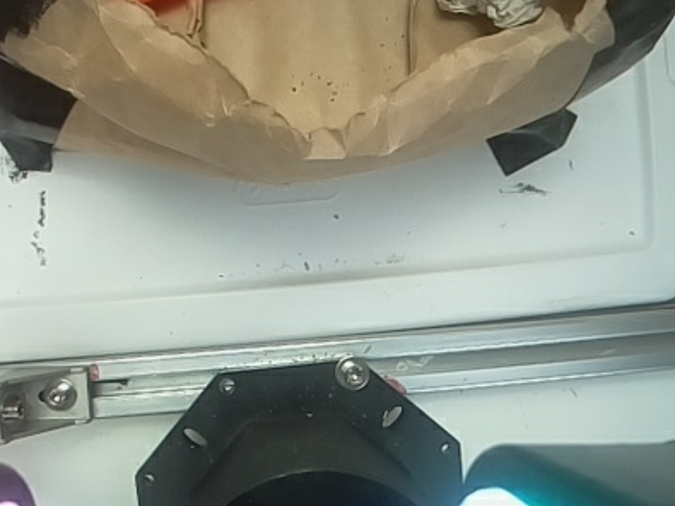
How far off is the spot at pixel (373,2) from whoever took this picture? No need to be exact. 29 cm
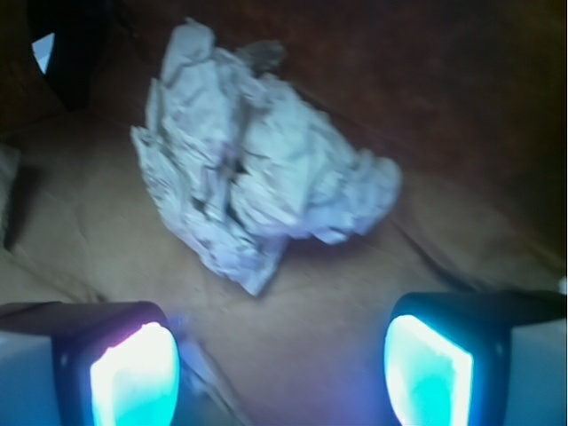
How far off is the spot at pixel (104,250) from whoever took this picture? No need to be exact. 8 cm
